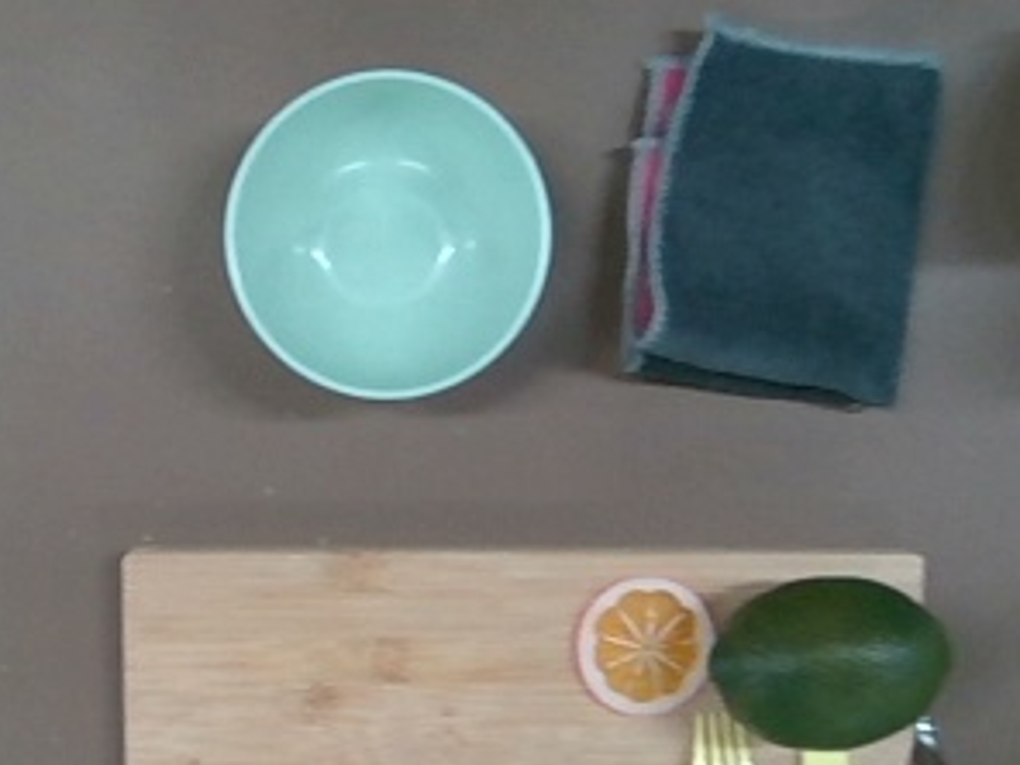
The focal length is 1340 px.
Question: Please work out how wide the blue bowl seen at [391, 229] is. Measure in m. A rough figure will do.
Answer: Close to 0.12 m.

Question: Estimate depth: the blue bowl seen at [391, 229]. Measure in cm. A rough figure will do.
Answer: Estimated at 54 cm.

